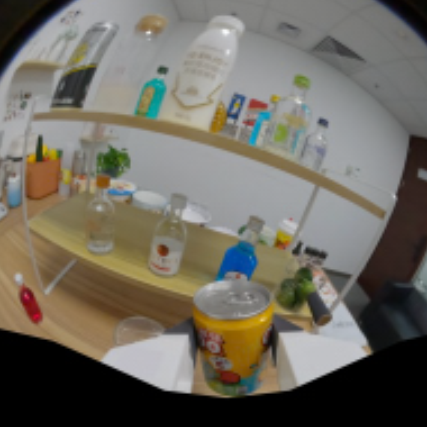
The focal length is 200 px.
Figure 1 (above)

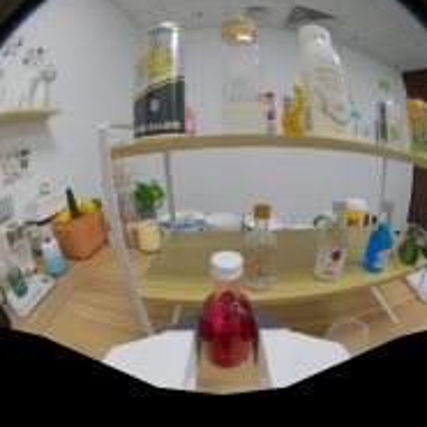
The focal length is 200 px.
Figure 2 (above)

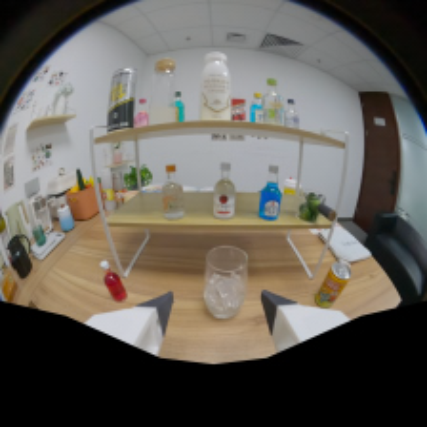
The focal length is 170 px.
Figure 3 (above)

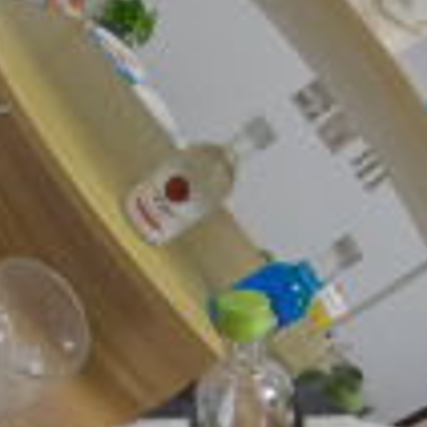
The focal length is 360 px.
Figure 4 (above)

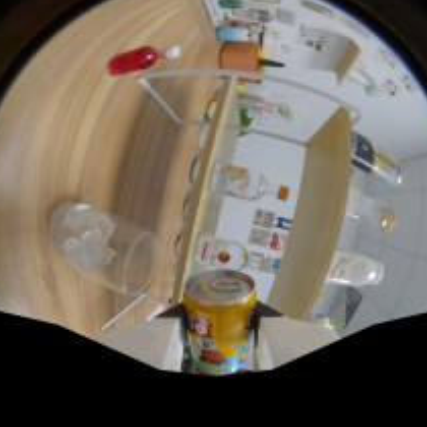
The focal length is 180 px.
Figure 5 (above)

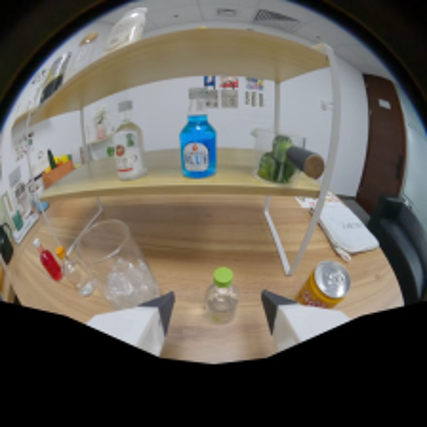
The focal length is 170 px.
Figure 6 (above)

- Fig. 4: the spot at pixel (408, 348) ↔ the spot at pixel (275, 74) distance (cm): 206.4
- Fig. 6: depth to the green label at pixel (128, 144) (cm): 15.7
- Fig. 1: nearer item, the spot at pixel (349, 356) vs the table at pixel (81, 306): spot at pixel (349, 356)
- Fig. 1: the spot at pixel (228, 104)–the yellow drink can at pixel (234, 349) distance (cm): 203.4
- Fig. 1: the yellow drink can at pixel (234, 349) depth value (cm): 8.8
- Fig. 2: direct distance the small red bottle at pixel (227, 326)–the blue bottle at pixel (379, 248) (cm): 23.2
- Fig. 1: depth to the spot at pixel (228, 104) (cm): 174.8
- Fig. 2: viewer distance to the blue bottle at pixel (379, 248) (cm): 19.6
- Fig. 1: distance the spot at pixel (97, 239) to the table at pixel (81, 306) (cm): 19.6
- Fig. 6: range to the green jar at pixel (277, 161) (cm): 15.2
